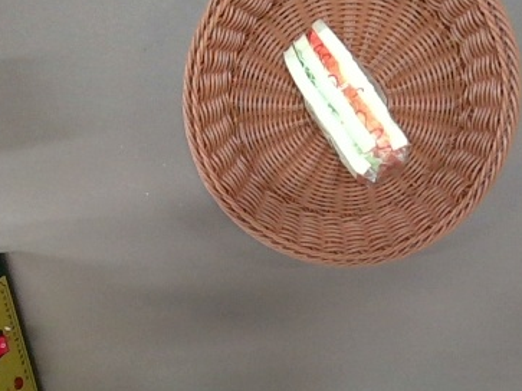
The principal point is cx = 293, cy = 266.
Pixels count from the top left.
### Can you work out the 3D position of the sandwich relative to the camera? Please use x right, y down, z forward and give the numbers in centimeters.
4.2, -13.4, 45.2

